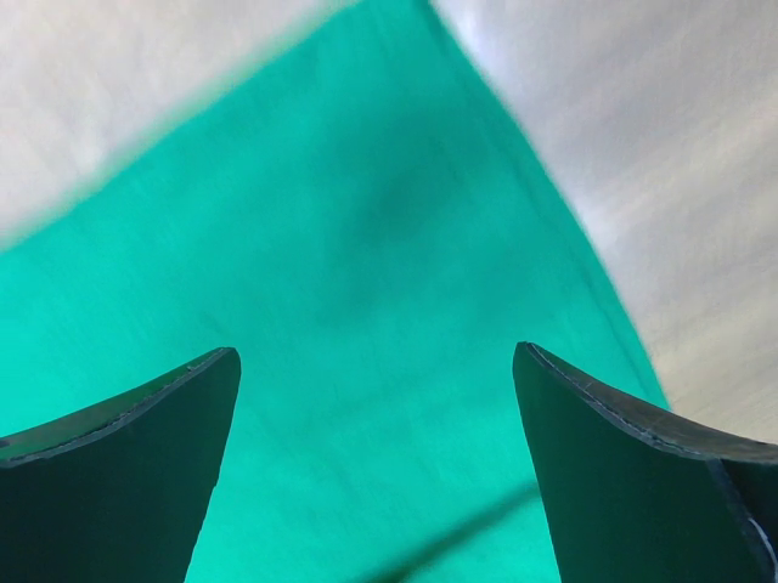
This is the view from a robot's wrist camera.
<question>how far forward along the gripper's pointing direction is the green cloth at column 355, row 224 relative to the finger tips
A: 0.170 m
B: 0.037 m
C: 0.017 m
D: 0.079 m</question>
<answer>D</answer>
<question>Sideways distance, fingertips to the green cloth?</question>
<answer>Left by 0.010 m.</answer>
